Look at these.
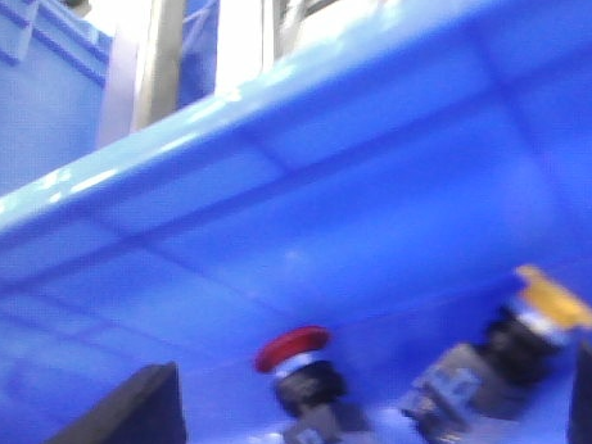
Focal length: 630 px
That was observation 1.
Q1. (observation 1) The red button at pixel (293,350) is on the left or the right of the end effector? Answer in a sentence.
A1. The red button at pixel (293,350) lies to the gripper's left.

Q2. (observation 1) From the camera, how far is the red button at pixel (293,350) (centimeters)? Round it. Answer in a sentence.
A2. The camera is separated from the red button at pixel (293,350) by 29 centimetres.

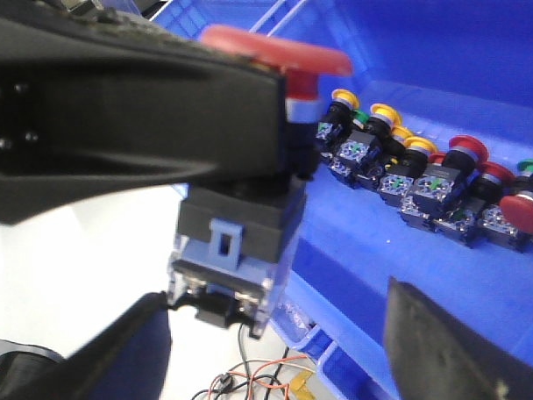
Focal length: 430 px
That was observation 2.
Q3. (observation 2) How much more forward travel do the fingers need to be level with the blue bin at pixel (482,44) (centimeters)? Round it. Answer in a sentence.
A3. Counting only the direction the gripper points, the blue bin at pixel (482,44) is ahead of the jaw tips by 36 centimetres.

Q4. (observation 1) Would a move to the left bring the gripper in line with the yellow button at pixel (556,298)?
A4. Nope.

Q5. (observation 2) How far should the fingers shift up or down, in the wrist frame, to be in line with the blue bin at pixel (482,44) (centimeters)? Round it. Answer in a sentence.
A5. Looking through the wrist camera, the vertical separation between the gripper's forward line and the blue bin at pixel (482,44) is 6 centimetres up.

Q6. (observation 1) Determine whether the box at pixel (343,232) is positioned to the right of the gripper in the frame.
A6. Nope.

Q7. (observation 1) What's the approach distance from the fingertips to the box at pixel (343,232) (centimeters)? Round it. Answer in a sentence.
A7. The gripper's remaining advance to be level with the box at pixel (343,232) is 13 centimetres.

